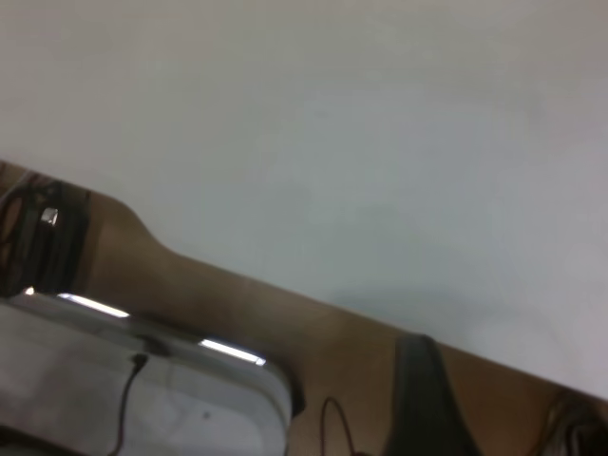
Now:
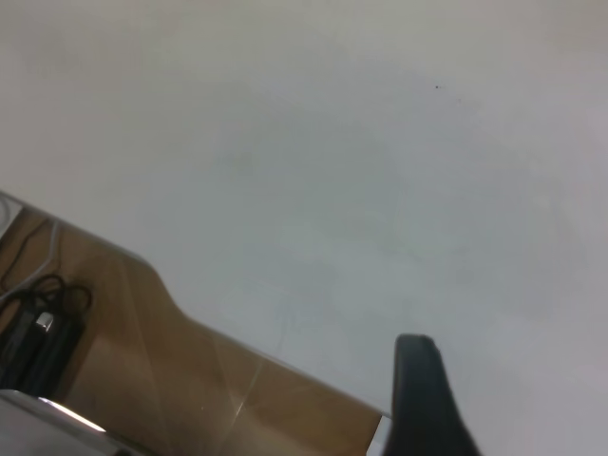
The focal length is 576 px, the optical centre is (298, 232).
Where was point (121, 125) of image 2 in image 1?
[64, 54]
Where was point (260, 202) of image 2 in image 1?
[223, 123]
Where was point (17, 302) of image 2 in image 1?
[18, 201]
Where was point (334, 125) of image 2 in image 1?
[290, 25]
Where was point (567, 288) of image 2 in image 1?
[539, 175]
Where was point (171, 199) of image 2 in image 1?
[131, 130]
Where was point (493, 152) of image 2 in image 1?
[462, 35]
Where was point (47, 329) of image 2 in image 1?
[53, 223]
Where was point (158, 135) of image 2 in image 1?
[104, 60]
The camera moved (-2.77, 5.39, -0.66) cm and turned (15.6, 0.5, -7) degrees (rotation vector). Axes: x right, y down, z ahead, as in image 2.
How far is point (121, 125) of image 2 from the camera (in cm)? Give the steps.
Same point in image 1: (64, 54)
Lens distortion: small
With the camera's turn undone = (64, 54) rotated by (-15.6, -0.5, 7) degrees = (83, 190)
Shift in y = 190 − 125 = 65 px
Pixels from centre = 190 − 232 = -42 px
Depth = (focal length × move down − pixels from centre × move ahead) / shift = (576 × 5.39 − (-42) × (-0.66)) / 65 = (3104.64 − 27.72) / 65 = 3076.92 / 65 = 47.3 cm
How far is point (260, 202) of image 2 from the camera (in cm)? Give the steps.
Same point in image 1: (223, 123)
Lens distortion: small
With the camera's turn undone = (223, 123) rotated by (-15.6, -0.5, 7) degrees = (223, 272)
Shift in y = 272 − 202 = 70 px
Pixels from centre = 272 − 232 = 40 px
Depth = (focal length × move down − pixels from centre × move ahead) / shift = (576 × 5.39 − 40 × (-0.66)) / 70 = (3104.64 − (-26.4)) / 70 = 3131.04 / 70 = 44.7 cm
